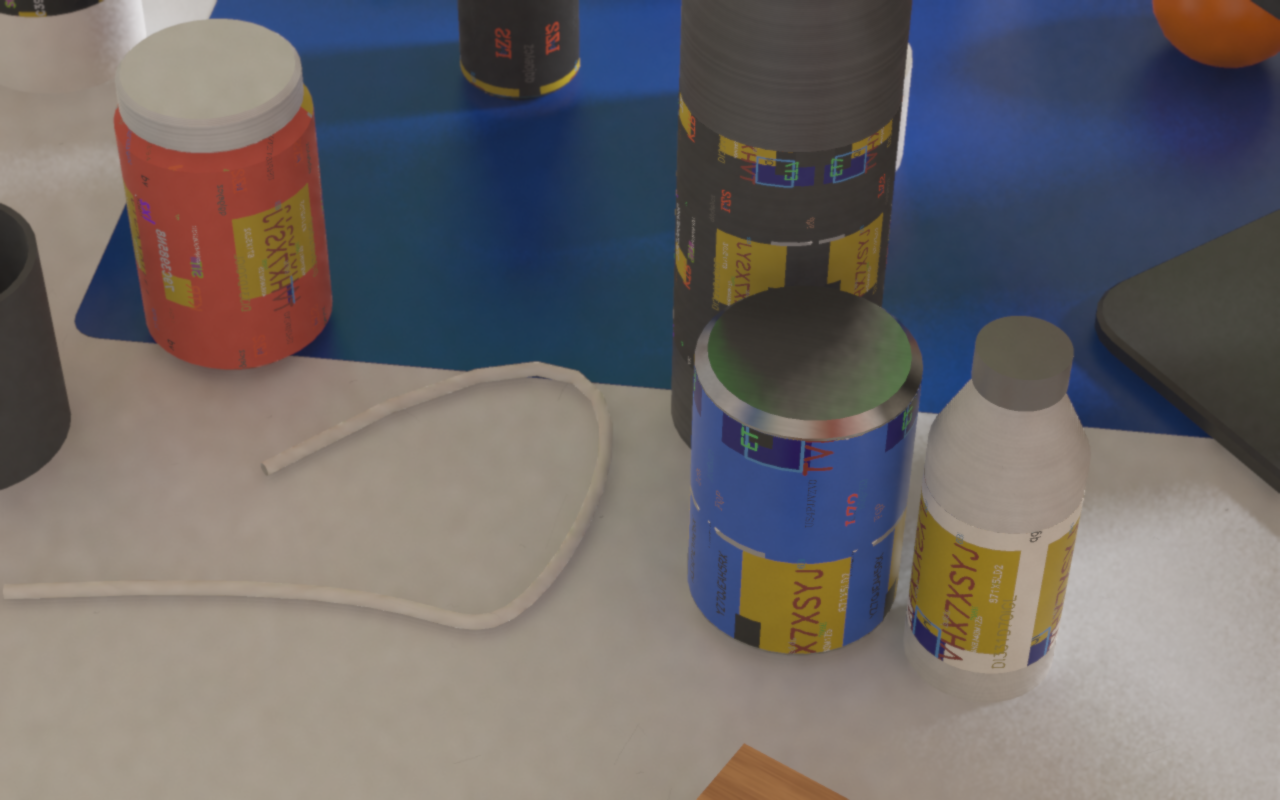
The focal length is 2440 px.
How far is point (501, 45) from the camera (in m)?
1.052
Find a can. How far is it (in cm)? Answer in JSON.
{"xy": [800, 467], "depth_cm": 77.4}
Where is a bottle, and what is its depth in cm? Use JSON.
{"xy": [998, 518], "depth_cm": 76.6}
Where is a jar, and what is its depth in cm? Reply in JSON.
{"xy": [223, 193], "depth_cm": 87.9}
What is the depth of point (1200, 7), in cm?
106.2
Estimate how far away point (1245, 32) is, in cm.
106.2
